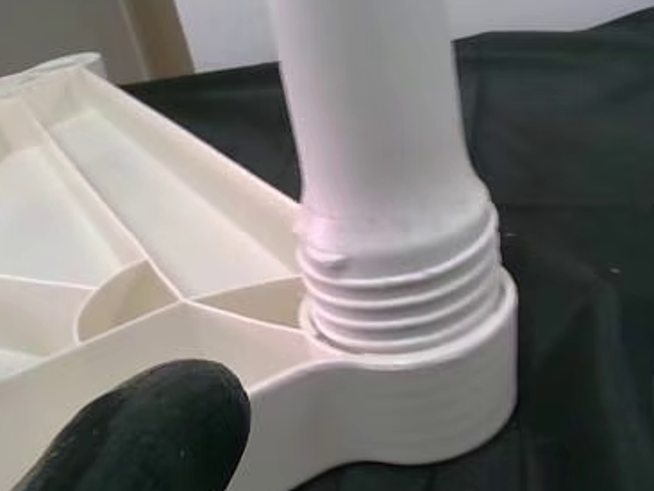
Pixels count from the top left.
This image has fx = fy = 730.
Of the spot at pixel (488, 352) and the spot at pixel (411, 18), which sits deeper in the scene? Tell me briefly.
The spot at pixel (488, 352), I'd say.
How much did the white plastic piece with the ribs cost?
The photo can't tell me that.
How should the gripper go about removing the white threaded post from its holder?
Hold the base steady and twist the post to unscrew it rather than pulling it straight out.
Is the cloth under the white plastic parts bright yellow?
No, it's black.
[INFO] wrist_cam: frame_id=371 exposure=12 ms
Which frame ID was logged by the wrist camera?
The logged frame ID was 371.
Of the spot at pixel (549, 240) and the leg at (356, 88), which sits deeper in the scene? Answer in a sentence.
The spot at pixel (549, 240), it's more distant.
